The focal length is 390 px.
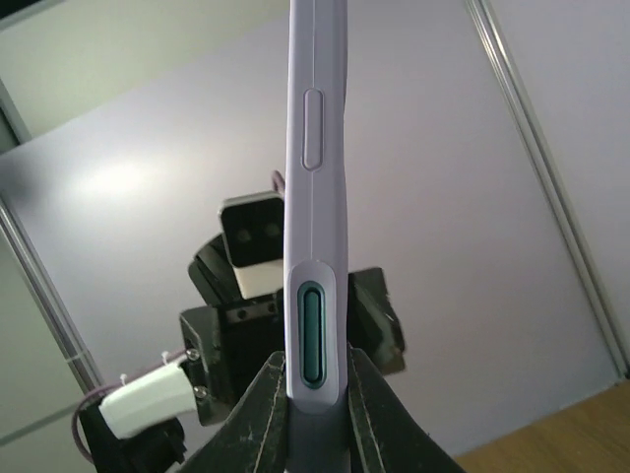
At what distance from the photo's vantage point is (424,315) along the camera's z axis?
791 millimetres

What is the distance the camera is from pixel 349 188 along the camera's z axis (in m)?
0.77

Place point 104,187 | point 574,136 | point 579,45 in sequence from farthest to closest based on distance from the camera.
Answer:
1. point 104,187
2. point 574,136
3. point 579,45

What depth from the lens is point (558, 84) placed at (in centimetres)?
66.6

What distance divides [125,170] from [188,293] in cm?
27.2

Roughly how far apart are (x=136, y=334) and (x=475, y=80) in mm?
853

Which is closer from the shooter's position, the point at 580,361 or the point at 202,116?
the point at 202,116

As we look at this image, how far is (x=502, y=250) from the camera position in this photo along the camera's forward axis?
782 millimetres

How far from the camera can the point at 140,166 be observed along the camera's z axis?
2.486 ft

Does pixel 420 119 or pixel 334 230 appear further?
pixel 420 119

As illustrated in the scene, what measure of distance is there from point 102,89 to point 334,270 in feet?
2.93

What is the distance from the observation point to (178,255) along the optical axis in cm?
77.2

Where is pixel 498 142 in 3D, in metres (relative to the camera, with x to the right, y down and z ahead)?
(0.363, -0.191, 0.764)

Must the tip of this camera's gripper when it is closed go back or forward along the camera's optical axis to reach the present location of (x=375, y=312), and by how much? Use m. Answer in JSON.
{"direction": "forward", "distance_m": 0.107}

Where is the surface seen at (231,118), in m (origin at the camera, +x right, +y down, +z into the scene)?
(-0.166, -0.233, 0.753)

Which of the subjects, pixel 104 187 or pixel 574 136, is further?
pixel 104 187

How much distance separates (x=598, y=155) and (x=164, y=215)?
795 mm

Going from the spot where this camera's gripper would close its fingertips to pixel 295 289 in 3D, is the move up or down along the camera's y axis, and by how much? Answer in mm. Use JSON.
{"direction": "up", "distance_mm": 23}

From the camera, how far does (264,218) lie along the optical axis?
0.24 m

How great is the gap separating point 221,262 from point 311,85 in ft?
0.83

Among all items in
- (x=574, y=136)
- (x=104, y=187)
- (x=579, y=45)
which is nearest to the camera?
(x=579, y=45)

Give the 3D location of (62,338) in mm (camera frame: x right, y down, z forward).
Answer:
(-512, 202, 769)

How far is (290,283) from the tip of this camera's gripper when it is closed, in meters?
0.03

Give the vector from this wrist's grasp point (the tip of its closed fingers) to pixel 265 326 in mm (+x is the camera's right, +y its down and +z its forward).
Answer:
(-34, 24, 154)

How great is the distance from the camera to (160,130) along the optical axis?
29.68 inches

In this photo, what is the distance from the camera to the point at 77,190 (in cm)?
76.1

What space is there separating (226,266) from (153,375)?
7.84 inches
